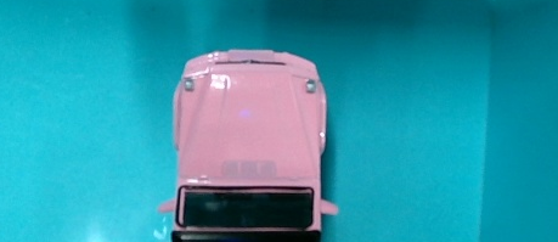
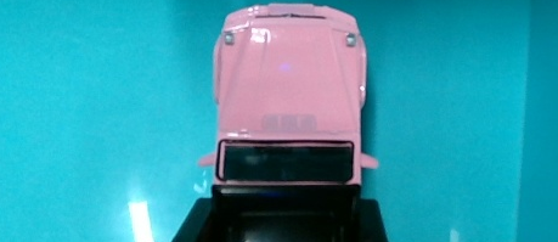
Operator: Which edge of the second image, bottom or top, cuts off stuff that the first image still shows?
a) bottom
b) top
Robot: b
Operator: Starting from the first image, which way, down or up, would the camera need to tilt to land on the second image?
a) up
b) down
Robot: b
